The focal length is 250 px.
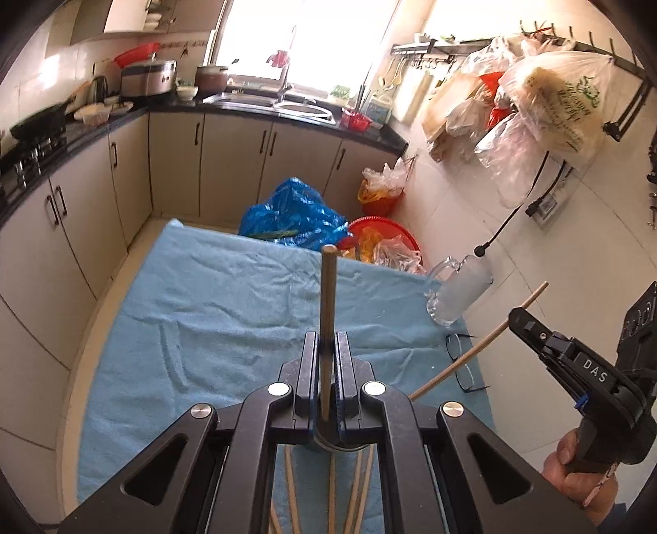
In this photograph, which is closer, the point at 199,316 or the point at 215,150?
the point at 199,316

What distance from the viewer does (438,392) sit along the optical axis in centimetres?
39.2

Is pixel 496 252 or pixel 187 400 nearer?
pixel 187 400

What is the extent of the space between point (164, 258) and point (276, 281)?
0.725 feet

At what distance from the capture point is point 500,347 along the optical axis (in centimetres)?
53.3

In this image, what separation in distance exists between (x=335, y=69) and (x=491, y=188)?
4.541ft

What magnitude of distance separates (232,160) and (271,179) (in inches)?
9.77

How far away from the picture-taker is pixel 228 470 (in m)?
0.042

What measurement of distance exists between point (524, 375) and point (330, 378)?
1.966 feet

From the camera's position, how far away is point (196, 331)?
335 mm

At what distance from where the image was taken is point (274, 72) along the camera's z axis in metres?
1.293

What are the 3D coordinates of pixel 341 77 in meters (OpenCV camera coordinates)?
(0.099, -1.348, 1.342)

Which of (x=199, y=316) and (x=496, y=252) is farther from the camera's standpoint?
(x=496, y=252)

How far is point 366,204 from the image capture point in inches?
46.45

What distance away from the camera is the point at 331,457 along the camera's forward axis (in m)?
0.273

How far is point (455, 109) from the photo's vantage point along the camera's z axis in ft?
2.113

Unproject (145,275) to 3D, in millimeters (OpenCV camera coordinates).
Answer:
(-317, 3, 359)
